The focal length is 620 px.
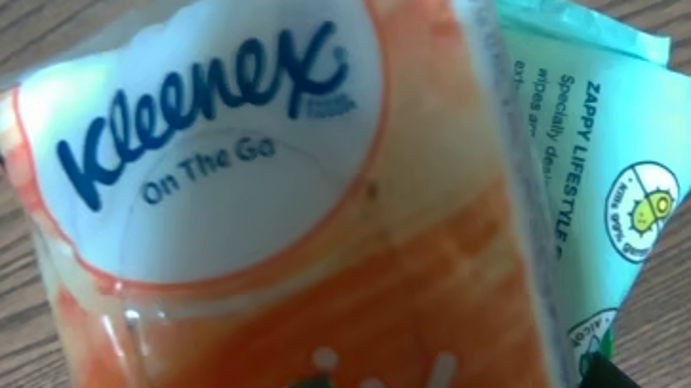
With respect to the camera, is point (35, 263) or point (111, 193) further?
point (35, 263)

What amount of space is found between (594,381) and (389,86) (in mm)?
49

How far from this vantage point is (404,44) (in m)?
0.061

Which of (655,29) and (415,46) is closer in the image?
(415,46)

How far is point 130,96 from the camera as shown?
0.209 ft

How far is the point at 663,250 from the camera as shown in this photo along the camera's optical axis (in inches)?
7.66

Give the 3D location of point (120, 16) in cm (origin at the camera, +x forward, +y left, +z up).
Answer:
(18.3, 6.8, 5.4)

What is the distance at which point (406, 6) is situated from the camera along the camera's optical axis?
0.061 meters

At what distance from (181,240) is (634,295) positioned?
0.176m

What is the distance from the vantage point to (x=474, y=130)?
0.062 metres

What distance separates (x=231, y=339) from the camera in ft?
0.203

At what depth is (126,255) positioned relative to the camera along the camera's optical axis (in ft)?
0.207

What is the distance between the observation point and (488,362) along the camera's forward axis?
6.2 centimetres

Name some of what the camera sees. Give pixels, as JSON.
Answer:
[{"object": "green wipes packet", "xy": [604, 151]}]

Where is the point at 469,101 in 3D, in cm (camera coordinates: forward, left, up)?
(6.2, -1.2, 0.9)

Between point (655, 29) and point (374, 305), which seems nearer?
point (374, 305)
